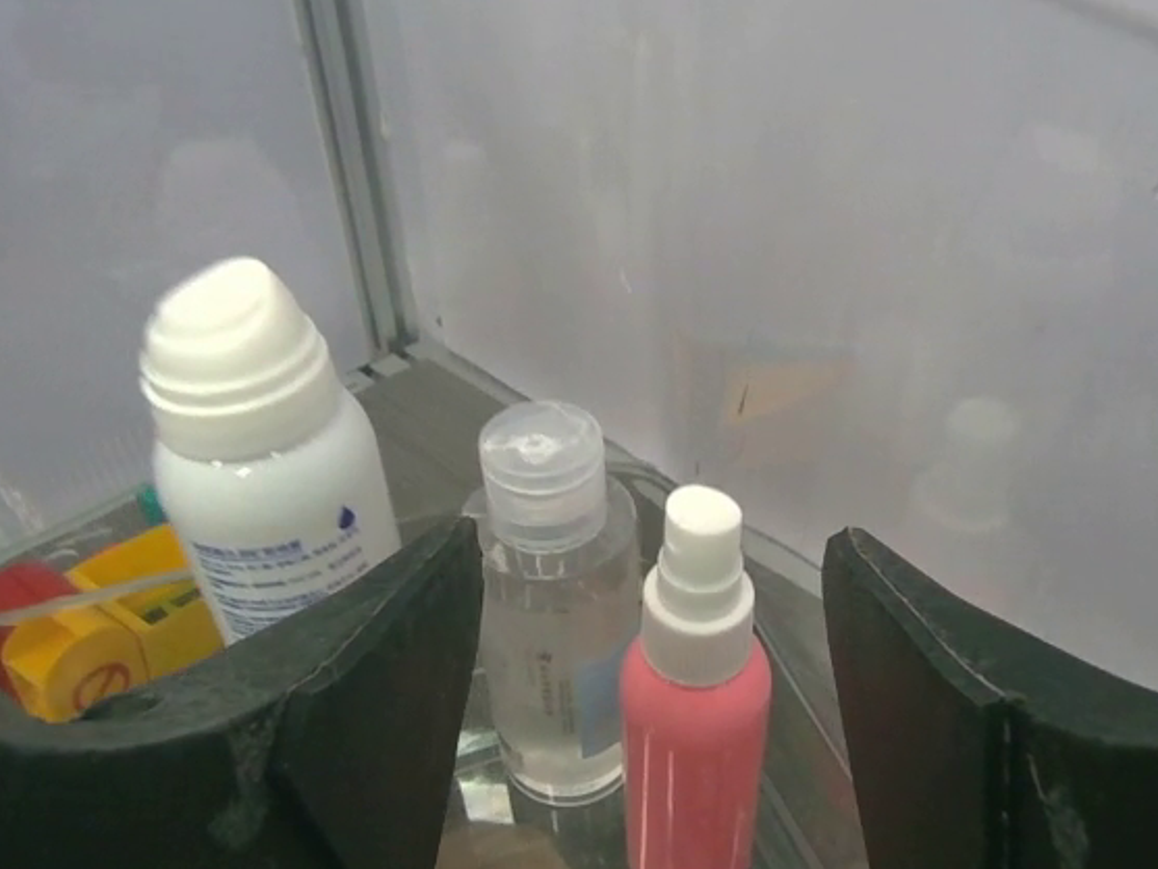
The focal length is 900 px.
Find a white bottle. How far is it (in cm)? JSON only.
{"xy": [265, 456], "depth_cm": 16.9}
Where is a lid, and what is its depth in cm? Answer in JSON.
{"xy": [539, 445], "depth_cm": 19.2}
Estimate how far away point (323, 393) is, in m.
0.17
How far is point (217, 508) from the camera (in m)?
0.17
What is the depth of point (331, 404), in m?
0.18
